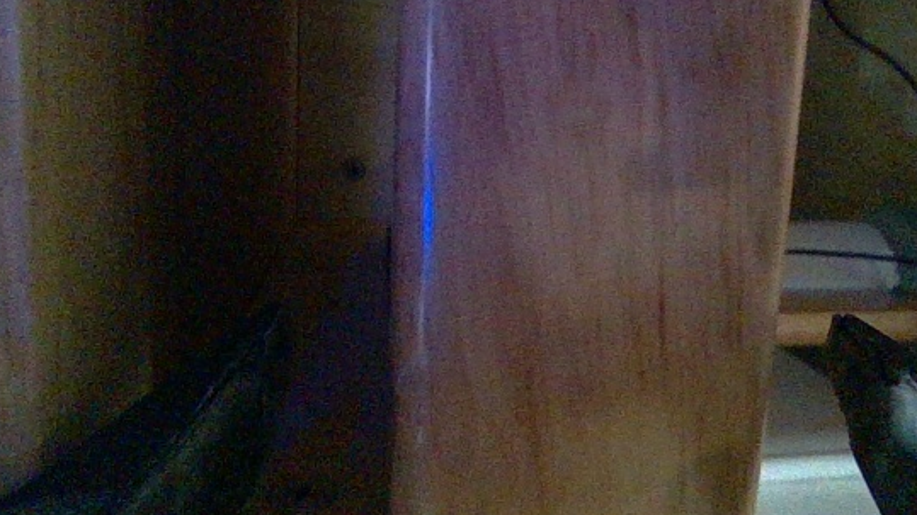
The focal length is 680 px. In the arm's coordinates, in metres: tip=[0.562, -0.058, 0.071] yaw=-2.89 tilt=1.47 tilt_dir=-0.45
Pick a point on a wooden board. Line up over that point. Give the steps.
Wooden board: at (613, 164)
Going straight down, the gripper lands at: (552, 334)
Error right in the image ~ 0.026 m
Error up in the image ~ 0.020 m
Image right, in the arm's axes = (cos(yaw), sin(yaw)) = (cos(-2.89), sin(-2.89)) = (-0.969, -0.249)
Image up, in the arm's axes = (-sin(yaw), cos(yaw)) = (0.249, -0.969)
Move = error right * image right + error up * image up = 0.026 * (-0.969, -0.249) + 0.020 * (0.249, -0.969) = (-0.020, -0.026) m
New position = tip + move = (0.562, -0.058) + (-0.020, -0.026) = (0.542, -0.084) m
Length of the move = sqrt((-0.020)**2 + (-0.026)**2) = 0.033 m
Lined up before the move (within 0.02 m)? 0.033 >= 0.02, so no
